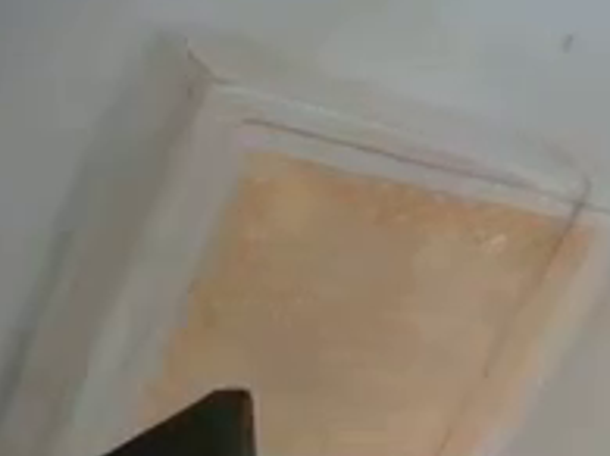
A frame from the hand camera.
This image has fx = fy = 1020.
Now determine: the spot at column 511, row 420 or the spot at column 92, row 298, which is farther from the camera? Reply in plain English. The spot at column 511, row 420 is further away.
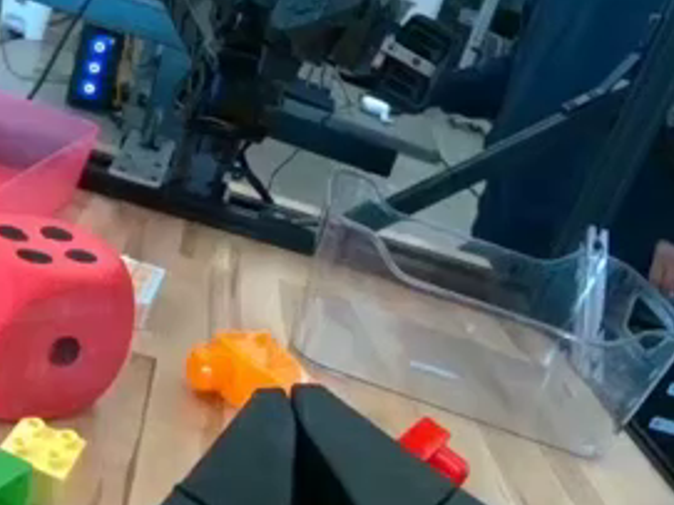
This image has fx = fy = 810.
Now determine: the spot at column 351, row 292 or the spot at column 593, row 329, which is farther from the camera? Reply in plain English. The spot at column 593, row 329 is further away.
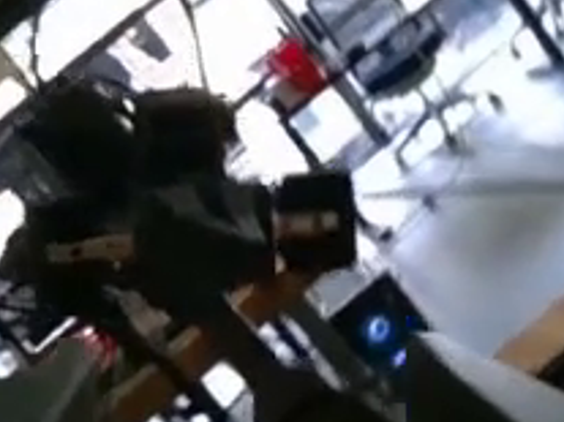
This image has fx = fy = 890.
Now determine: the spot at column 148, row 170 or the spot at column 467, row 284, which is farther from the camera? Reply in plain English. The spot at column 467, row 284 is further away.
